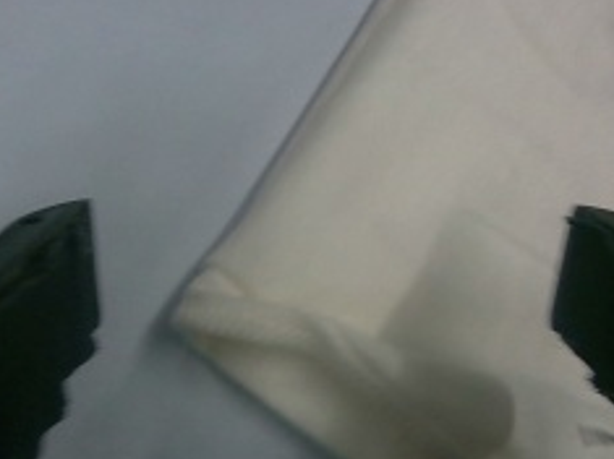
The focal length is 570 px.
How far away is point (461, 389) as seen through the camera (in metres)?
0.122

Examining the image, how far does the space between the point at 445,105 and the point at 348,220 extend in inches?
1.70

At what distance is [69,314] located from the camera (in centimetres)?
8.2

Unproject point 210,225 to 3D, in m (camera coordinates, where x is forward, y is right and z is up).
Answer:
(0.128, -0.022, 0.001)

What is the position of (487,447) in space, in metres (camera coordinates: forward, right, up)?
(0.118, 0.036, -0.044)

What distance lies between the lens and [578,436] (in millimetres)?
122

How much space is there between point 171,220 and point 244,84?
0.041 metres

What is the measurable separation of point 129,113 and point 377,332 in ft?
0.257

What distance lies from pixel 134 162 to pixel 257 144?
30mm

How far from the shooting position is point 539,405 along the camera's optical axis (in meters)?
0.123

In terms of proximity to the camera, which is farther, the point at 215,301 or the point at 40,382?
the point at 215,301

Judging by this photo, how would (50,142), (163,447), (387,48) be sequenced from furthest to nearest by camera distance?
(387,48) > (50,142) > (163,447)

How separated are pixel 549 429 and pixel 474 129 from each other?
73mm

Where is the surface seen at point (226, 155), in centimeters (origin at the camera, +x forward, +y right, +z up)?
(13.5, -2.0, 1.8)

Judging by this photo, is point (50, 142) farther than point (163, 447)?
Yes

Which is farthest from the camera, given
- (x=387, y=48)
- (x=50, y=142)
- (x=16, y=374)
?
(x=387, y=48)

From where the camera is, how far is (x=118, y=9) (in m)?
0.147

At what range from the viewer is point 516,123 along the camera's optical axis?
150 mm

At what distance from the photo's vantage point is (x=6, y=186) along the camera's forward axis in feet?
0.410

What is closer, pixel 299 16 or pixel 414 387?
pixel 414 387

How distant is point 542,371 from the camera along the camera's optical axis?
0.126 metres

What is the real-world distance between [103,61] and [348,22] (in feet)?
0.219

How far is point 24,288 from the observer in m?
0.069
